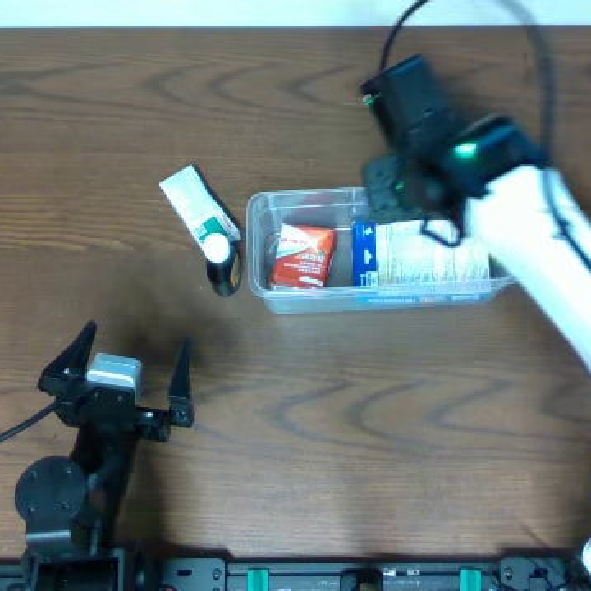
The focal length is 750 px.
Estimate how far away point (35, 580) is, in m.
0.639
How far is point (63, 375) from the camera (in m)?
0.698
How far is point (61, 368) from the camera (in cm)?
70.2
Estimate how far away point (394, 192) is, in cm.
71.3
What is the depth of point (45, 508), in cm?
58.6
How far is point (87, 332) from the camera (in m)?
0.744
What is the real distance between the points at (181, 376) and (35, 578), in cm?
21.3
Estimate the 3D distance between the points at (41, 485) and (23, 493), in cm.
1.5
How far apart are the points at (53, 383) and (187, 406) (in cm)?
12.5
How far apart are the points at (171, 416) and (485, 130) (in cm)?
39.7
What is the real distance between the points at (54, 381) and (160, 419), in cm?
10.3
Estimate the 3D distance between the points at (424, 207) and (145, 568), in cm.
43.2
